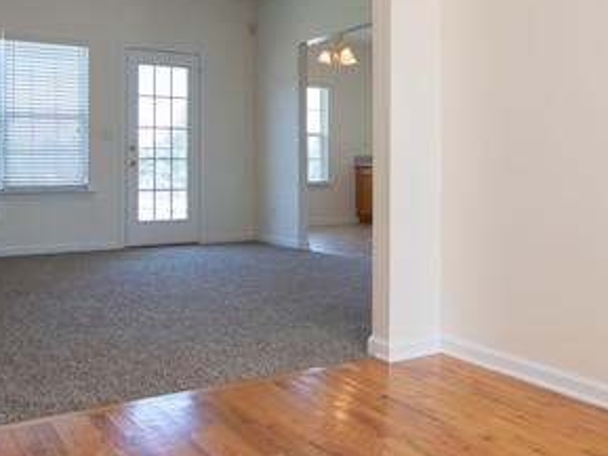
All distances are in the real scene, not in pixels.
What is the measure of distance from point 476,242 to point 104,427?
163 cm

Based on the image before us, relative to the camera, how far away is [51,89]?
6.08 meters

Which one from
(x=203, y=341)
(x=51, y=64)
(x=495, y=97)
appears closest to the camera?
(x=495, y=97)

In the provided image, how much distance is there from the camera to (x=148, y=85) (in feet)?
21.7

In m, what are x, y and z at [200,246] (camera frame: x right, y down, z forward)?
(-1.08, 0.18, 6.77)

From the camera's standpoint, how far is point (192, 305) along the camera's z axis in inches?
155

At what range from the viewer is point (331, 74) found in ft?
31.3

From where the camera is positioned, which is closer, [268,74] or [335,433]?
[335,433]

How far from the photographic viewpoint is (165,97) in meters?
6.74

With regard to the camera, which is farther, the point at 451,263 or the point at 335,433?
the point at 451,263

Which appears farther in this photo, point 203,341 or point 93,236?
point 93,236

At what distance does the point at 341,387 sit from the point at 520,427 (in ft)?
2.12

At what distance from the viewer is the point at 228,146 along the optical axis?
7122 mm

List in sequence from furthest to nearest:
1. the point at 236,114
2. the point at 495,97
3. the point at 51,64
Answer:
1. the point at 236,114
2. the point at 51,64
3. the point at 495,97

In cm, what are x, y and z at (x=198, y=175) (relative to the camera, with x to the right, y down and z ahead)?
(-114, -58, 698)

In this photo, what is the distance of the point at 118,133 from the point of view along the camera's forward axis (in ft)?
21.3

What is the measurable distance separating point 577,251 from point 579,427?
612 millimetres

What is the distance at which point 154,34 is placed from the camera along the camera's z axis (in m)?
6.56

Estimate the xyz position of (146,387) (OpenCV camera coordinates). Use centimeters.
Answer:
(-59, 59, 249)

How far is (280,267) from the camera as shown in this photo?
17.8 feet

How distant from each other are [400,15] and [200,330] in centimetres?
181

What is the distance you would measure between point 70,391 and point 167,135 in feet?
15.4

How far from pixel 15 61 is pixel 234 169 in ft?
8.16
